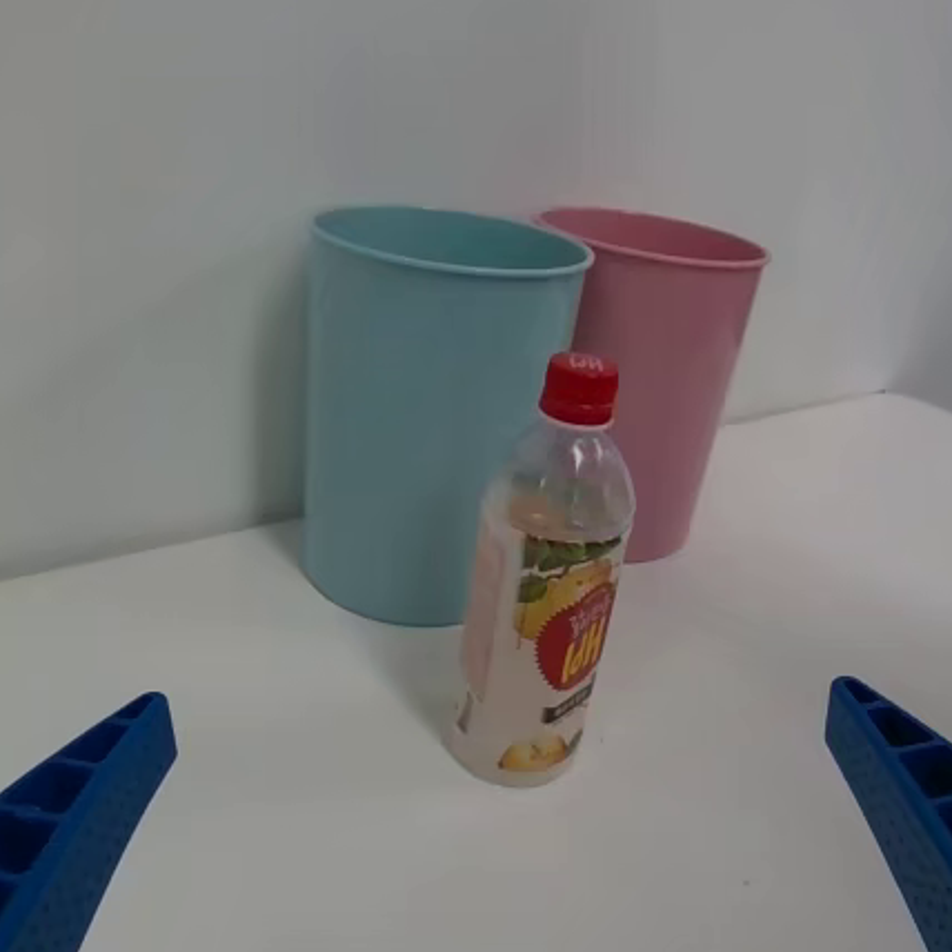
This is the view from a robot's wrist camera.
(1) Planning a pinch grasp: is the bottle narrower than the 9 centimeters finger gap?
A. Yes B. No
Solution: A
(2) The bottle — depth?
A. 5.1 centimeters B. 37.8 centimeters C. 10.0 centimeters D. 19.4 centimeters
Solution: B
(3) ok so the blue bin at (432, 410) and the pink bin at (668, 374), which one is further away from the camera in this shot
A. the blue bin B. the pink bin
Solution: B
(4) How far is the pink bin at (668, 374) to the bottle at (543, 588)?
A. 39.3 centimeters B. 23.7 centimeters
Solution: B
